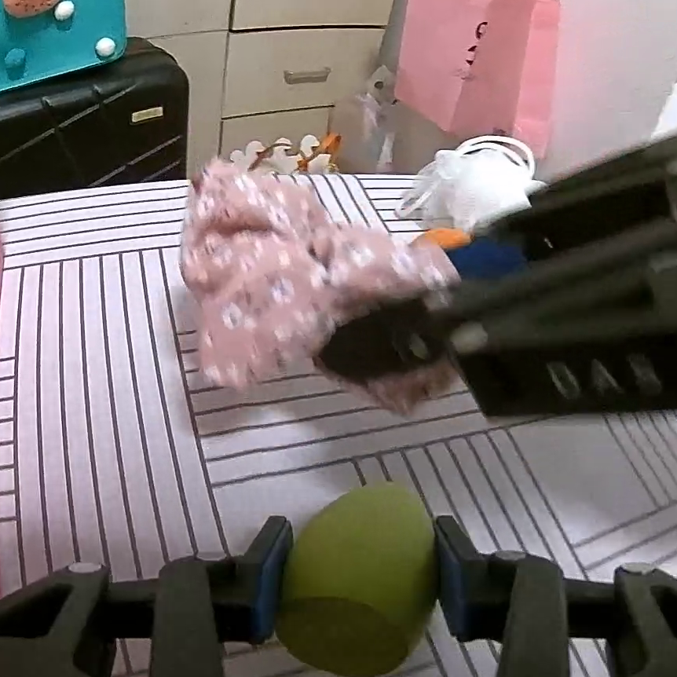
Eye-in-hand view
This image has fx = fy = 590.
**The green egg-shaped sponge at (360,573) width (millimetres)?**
35 millimetres, roughly.

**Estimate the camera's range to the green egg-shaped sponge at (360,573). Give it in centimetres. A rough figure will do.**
Around 12 centimetres.

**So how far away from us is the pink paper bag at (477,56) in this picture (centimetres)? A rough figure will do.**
Somewhere near 78 centimetres.

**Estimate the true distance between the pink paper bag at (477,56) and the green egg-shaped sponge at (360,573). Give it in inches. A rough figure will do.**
35 inches

